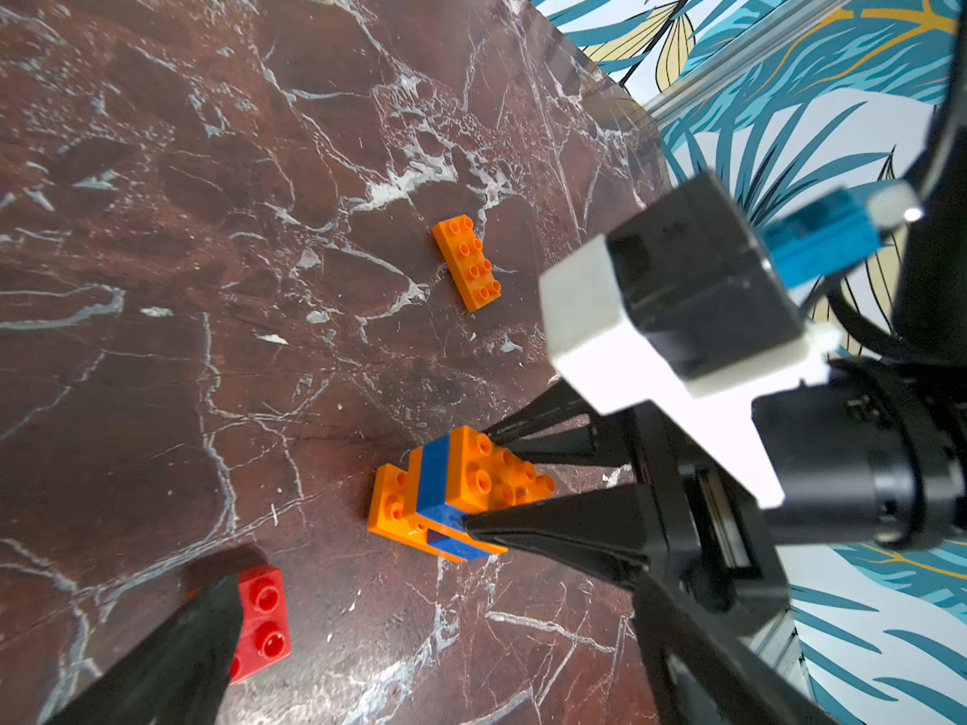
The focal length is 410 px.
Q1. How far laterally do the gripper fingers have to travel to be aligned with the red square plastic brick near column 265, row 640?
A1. Left by 6.5cm.

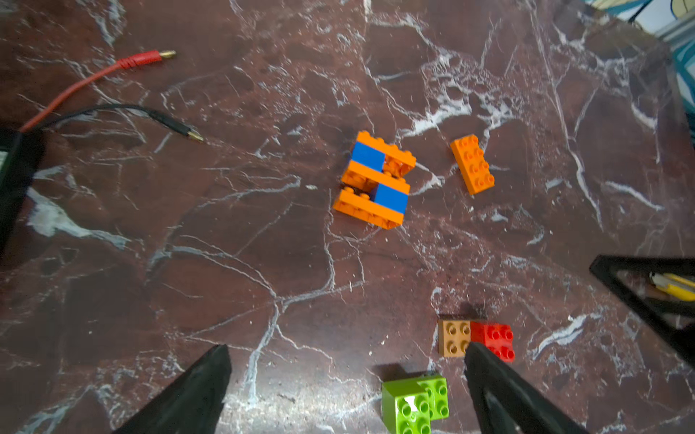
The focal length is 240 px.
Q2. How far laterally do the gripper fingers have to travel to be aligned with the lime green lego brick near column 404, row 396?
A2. Right by 4.9cm.

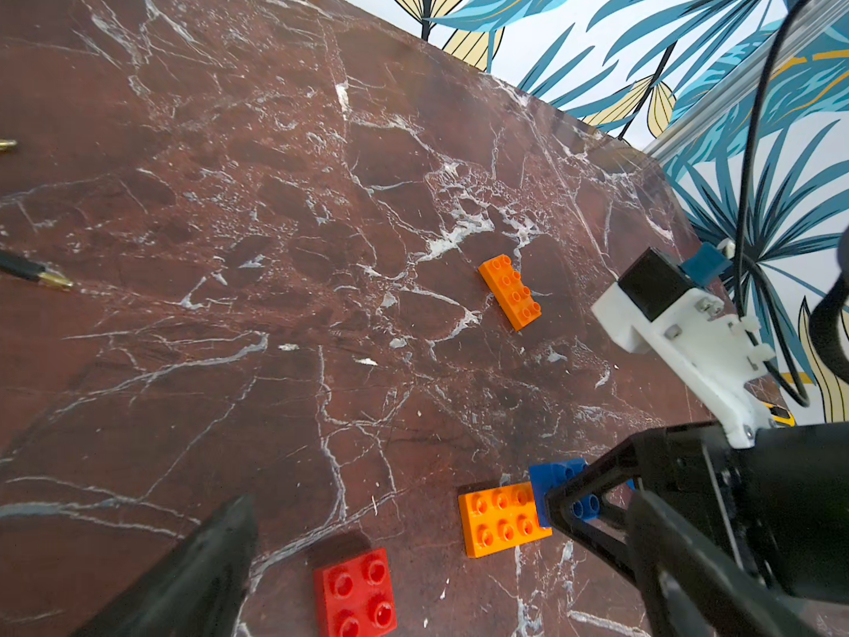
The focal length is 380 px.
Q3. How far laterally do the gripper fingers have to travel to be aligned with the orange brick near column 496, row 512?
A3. Right by 3.6cm.

